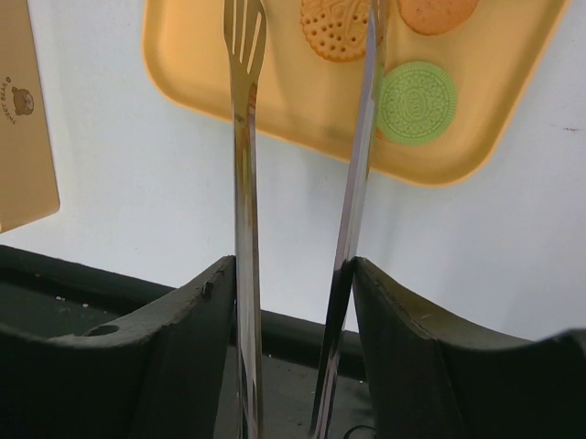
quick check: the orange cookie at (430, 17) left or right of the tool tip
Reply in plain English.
Confirmed: right.

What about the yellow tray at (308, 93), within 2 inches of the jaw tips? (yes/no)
no

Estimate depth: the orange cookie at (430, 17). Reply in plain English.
7.2 inches.

